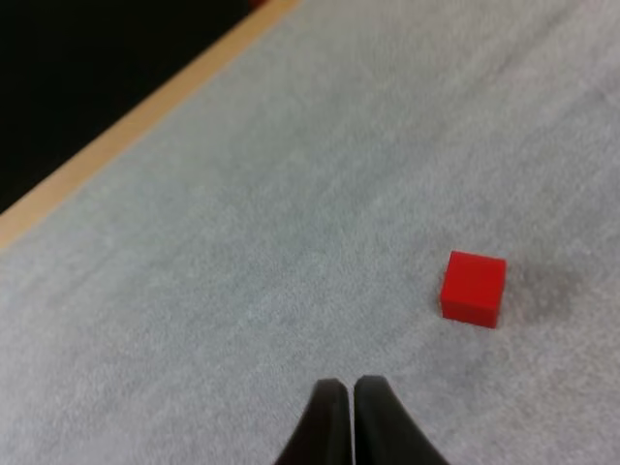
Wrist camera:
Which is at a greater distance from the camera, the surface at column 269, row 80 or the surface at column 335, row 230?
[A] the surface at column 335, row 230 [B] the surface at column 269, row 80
[B] the surface at column 269, row 80

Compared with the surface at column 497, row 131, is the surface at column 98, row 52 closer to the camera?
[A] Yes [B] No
[B] No

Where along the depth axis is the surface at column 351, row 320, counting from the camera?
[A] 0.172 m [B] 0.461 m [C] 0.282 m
[B] 0.461 m

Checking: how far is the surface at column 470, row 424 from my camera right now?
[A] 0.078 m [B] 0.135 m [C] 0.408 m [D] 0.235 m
[C] 0.408 m

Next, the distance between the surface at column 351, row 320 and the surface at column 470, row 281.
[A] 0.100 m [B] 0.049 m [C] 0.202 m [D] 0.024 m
[A] 0.100 m

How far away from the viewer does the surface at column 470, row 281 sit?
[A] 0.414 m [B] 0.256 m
[A] 0.414 m

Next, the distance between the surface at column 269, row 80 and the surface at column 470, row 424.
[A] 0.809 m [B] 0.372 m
[B] 0.372 m

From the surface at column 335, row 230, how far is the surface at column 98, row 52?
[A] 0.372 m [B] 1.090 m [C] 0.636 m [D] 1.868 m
[A] 0.372 m

